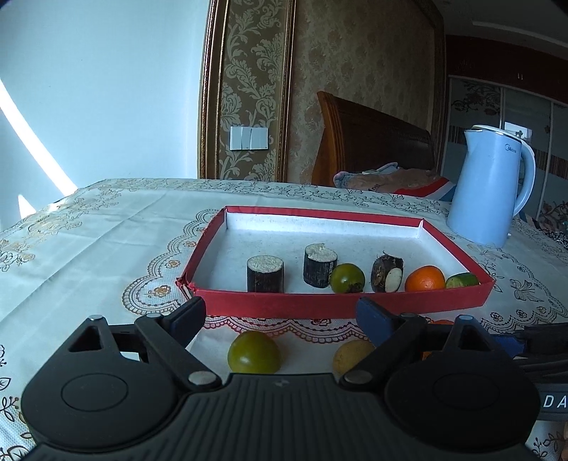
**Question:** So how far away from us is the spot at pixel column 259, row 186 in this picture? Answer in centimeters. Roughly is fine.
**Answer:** Approximately 64 cm.

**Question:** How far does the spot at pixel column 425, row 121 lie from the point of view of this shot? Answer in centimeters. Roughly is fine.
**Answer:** Maybe 226 cm.

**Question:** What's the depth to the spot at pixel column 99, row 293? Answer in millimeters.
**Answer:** Roughly 217 mm from the viewpoint.

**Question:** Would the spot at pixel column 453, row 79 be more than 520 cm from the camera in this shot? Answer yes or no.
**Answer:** No.

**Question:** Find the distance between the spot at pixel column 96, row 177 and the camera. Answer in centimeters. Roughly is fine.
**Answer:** Around 71 cm.

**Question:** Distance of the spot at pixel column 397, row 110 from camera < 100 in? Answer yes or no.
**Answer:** Yes.

